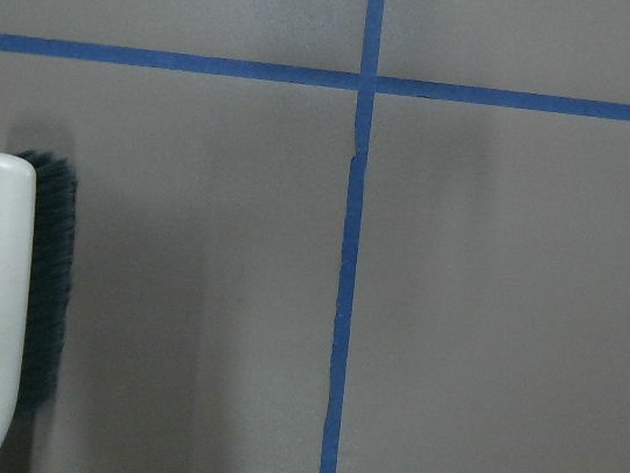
The image puts pixel column 329, row 342 at a depth of 12.9 in.
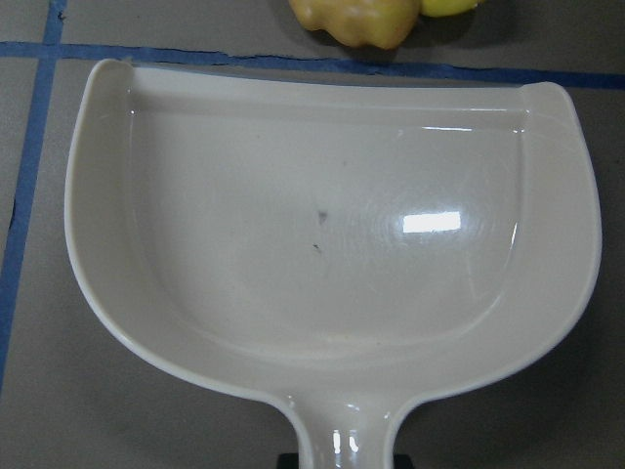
The image puts pixel column 519, row 357 at a depth of 7.3 in.
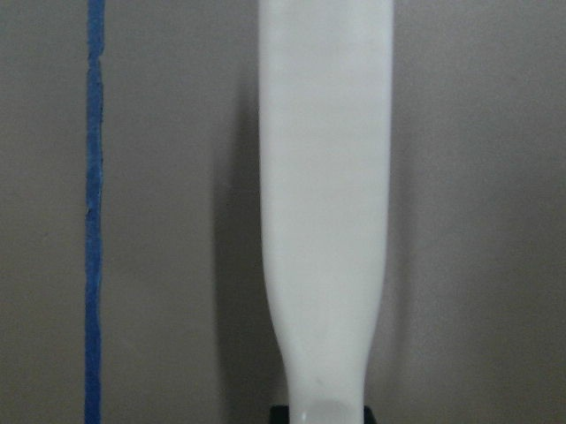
The image puts pixel column 75, row 195 at a depth of 9.3 in.
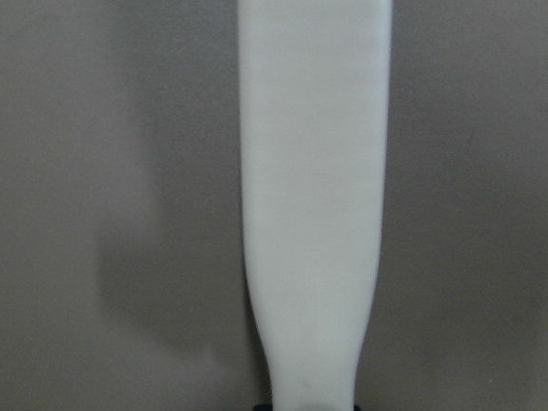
The image puts pixel column 502, row 361 at a depth of 7.1 in.
